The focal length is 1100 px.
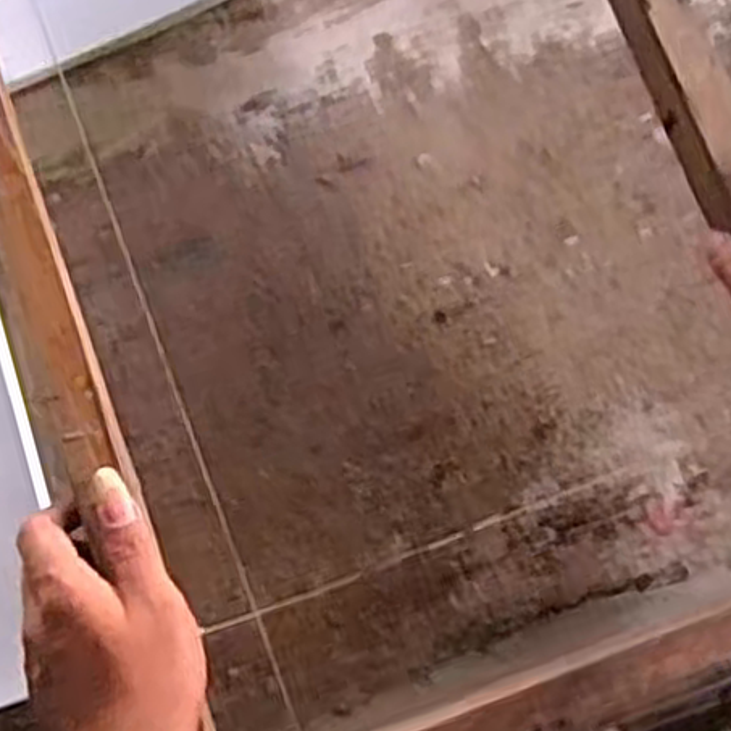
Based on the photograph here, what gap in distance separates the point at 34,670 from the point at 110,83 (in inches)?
13.88

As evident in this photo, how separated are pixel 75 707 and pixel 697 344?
394 mm

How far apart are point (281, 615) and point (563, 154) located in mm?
321

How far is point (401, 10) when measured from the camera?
0.690 metres

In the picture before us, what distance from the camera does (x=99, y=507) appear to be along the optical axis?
52.9cm

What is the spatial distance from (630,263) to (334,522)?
23.1cm

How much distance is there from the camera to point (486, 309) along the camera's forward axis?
653 millimetres

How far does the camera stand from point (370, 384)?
64.5 cm

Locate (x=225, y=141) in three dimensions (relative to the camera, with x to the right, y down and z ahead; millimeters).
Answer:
(-87, -139, 669)

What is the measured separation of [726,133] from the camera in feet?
1.907

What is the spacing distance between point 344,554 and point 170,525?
0.326ft

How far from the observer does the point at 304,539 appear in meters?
0.623

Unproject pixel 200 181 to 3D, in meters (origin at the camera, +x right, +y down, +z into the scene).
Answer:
(-0.101, -0.113, 0.663)

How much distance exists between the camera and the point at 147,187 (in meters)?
0.657

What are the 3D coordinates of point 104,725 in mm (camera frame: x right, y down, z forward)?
(-110, 151, 472)

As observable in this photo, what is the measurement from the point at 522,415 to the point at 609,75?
8.89 inches

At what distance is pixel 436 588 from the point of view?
623 millimetres

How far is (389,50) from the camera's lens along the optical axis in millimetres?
684
